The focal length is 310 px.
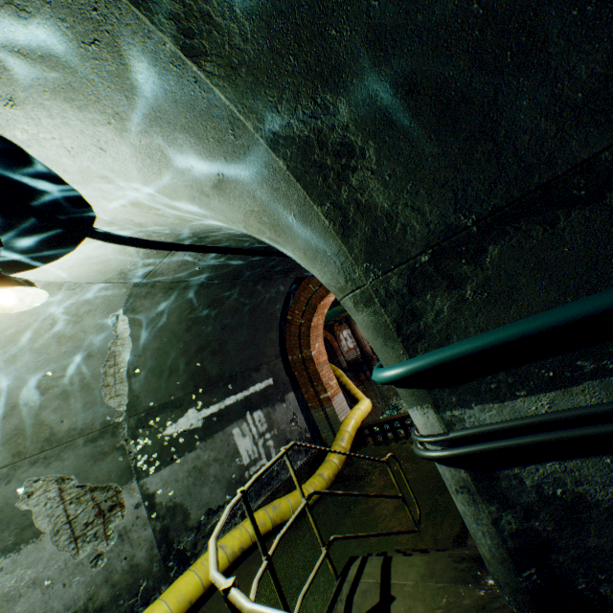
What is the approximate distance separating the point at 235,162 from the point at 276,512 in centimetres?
591

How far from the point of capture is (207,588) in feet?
14.4

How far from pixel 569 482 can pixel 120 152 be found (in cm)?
322

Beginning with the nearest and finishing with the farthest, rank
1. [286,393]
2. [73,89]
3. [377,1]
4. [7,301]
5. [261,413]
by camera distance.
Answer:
[377,1]
[73,89]
[7,301]
[261,413]
[286,393]

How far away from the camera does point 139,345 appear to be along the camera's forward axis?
493cm

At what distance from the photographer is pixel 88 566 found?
388 centimetres

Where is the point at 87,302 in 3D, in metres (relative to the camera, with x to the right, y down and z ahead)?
(-2.78, -0.05, 3.89)

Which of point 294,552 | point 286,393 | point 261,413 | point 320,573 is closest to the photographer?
point 320,573

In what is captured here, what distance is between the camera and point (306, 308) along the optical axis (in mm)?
8211

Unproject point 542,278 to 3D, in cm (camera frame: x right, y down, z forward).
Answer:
(121, -14, 157)

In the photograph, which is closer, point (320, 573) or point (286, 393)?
point (320, 573)

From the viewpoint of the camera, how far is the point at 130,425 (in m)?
4.87

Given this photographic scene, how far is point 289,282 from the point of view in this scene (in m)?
7.48

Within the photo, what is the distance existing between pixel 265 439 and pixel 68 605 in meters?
3.81

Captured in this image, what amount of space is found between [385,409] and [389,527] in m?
5.73

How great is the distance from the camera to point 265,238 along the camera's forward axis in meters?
2.35

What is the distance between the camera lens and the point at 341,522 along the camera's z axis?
5516 millimetres

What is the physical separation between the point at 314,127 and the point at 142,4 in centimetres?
89

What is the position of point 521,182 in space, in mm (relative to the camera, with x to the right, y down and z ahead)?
(1048, -604, 1493)

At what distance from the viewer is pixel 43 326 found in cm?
365

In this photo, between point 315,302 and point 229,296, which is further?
point 315,302

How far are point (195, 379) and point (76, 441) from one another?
2.07 metres

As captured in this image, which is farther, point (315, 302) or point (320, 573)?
point (315, 302)
